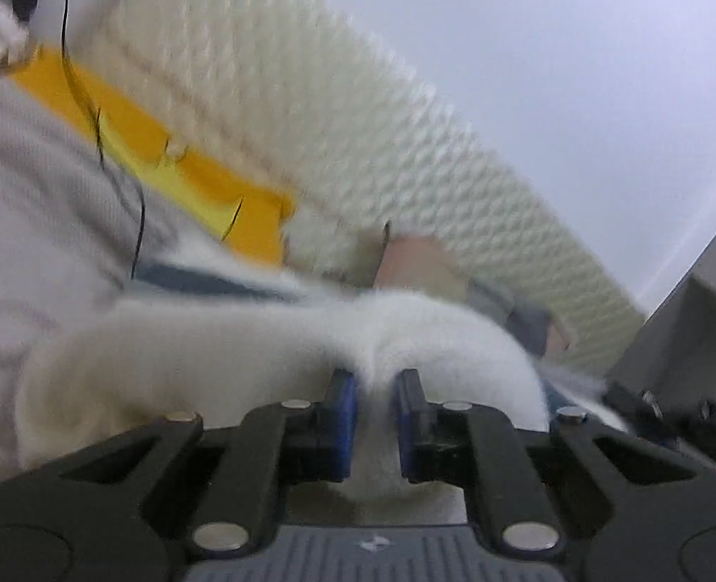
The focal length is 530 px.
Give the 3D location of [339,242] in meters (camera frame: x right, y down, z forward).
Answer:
(-0.044, -0.115, 1.243)

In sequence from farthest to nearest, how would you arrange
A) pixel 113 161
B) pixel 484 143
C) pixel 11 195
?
1. pixel 484 143
2. pixel 113 161
3. pixel 11 195

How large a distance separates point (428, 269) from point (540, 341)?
1.415ft

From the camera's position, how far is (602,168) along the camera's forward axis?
1.444 m

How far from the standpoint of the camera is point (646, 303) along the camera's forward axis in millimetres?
1728

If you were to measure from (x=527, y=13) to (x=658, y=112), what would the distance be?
571 millimetres

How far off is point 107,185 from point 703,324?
1.997 metres

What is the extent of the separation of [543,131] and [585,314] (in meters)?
0.575

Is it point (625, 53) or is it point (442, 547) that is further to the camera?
point (625, 53)

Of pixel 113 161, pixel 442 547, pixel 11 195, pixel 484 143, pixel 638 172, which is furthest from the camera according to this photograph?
pixel 638 172

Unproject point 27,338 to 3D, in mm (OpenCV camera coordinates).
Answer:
(-293, 46, 399)

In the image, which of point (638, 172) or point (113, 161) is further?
point (638, 172)

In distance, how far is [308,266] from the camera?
1240 mm

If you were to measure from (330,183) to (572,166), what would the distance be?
73.1 centimetres

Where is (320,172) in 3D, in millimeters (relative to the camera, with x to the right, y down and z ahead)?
(-86, -268, 1175)

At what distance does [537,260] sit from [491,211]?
0.696ft

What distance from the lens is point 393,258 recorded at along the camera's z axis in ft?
3.831

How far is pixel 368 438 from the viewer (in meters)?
0.136

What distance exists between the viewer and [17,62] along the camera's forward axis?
69.9cm

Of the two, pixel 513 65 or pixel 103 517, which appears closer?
pixel 103 517

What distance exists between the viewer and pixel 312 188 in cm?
118.4

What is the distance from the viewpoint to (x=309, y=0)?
1021mm

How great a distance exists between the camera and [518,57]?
4.097 feet
